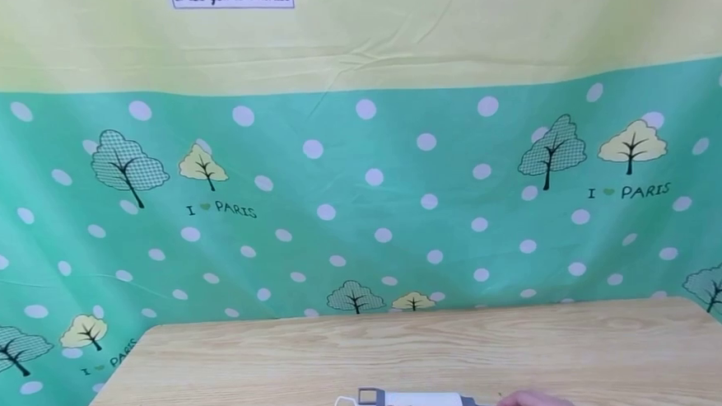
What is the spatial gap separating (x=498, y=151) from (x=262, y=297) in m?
0.483

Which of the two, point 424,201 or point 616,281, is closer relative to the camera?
point 424,201

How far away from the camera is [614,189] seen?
56.9 cm

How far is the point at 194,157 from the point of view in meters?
0.565

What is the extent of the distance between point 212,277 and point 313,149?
1.041 ft

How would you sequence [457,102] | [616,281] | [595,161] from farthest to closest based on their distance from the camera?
[616,281] → [595,161] → [457,102]

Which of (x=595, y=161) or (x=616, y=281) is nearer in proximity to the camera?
(x=595, y=161)

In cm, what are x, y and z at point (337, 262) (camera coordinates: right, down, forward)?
(-3.8, 10.7, 61.7)

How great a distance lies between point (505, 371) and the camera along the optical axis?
0.537 metres

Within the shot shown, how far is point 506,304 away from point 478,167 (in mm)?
293

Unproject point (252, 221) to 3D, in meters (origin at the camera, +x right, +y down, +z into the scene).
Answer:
(-0.168, 0.032, 0.599)

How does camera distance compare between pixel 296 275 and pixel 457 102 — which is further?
pixel 296 275

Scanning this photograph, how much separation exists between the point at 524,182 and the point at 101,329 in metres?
0.735

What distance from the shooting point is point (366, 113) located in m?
0.524

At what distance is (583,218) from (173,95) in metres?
0.624

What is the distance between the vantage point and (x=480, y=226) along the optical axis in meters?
0.609

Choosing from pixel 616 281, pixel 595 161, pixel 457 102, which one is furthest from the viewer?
pixel 616 281

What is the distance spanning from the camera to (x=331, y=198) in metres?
0.560

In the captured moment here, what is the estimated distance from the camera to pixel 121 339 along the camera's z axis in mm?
679

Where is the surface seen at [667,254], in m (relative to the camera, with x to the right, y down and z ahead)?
(0.509, 0.094, 0.625)

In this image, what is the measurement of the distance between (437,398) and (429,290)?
21.4 centimetres

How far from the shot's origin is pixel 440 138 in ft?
1.767

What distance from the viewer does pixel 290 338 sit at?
2.160 feet
